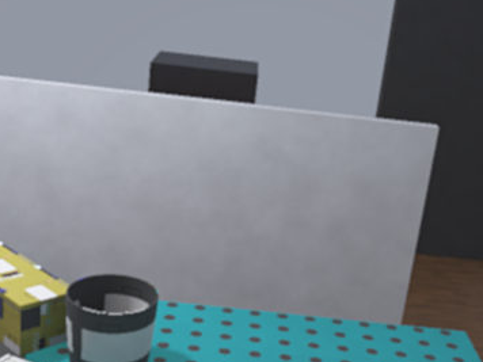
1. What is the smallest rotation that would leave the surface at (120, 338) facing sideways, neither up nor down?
About 4°.
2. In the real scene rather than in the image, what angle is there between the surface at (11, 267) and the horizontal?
About 0°.
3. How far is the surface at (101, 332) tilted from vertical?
About 4°.
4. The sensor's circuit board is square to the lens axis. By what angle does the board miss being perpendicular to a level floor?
About 17°.
